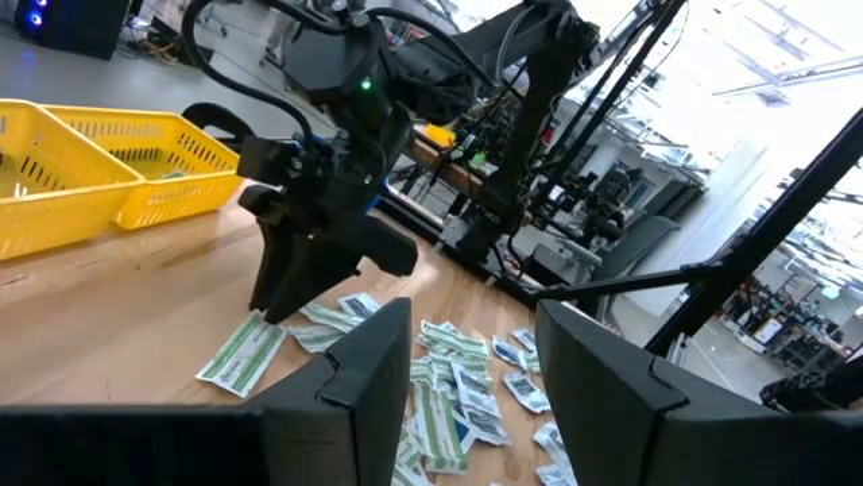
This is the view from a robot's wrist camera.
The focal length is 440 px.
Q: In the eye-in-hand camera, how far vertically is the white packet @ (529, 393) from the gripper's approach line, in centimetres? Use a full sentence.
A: The gripper's vertical error to the white packet @ (529, 393), expressed in its own frame, is 27.0 cm down.
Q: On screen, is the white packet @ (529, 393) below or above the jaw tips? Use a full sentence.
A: The white packet @ (529, 393) appears below the jaw tips in the camera image.
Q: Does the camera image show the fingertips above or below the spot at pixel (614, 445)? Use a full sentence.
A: In the camera image, the fingertips are above the spot at pixel (614, 445).
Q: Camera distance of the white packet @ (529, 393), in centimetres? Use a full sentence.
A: The camera is separated from the white packet @ (529, 393) by 49.6 cm.
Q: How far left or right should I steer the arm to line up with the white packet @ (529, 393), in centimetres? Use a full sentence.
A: With respect to the gripper tips, the lateral displacement of the white packet @ (529, 393) is 9.6 cm right.
